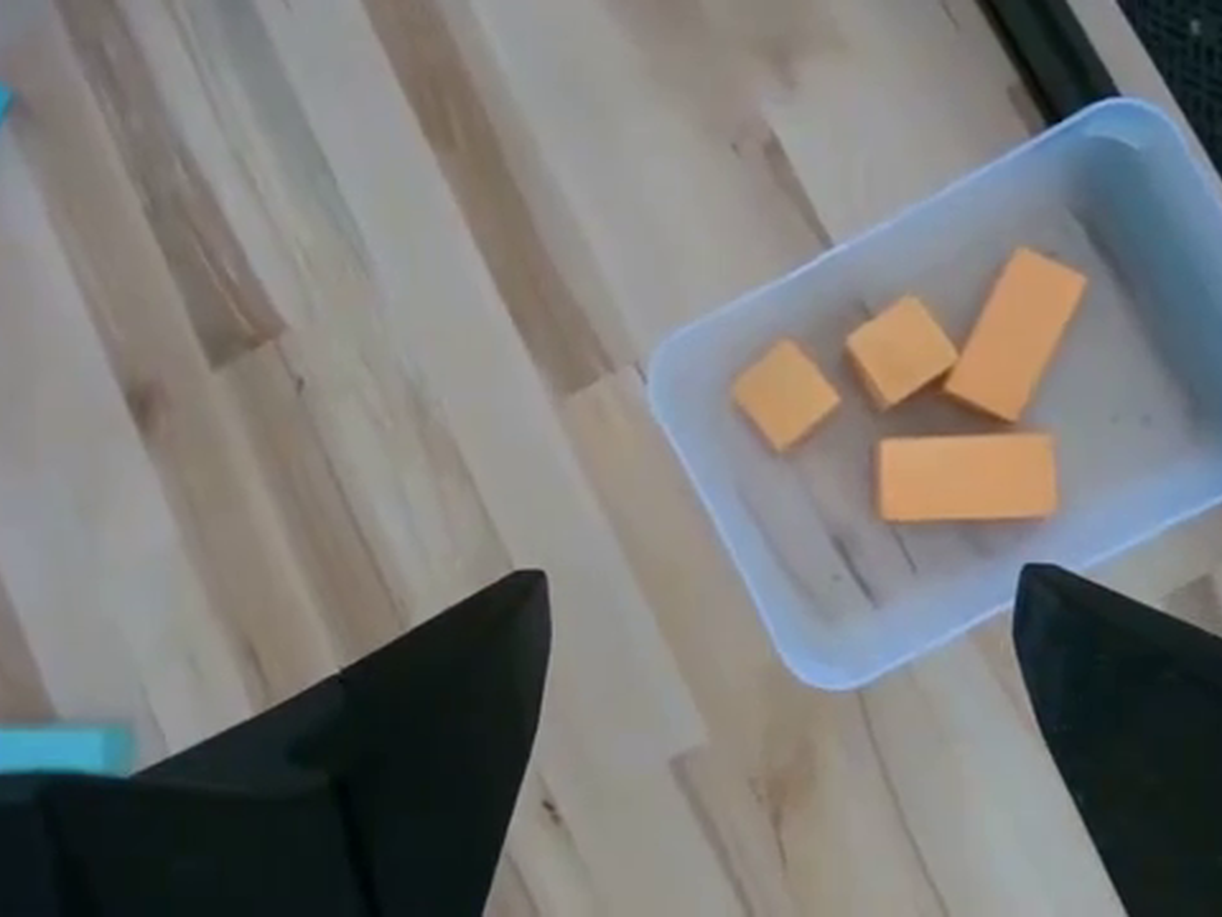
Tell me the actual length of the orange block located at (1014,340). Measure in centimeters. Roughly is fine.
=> Approximately 6 centimetres.
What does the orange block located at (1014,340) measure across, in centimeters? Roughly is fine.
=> The orange block located at (1014,340): about 3 centimetres.
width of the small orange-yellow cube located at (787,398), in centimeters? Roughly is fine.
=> I'd say 3 centimetres.
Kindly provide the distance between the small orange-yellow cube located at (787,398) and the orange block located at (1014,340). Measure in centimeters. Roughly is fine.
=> Around 9 centimetres, point to point.
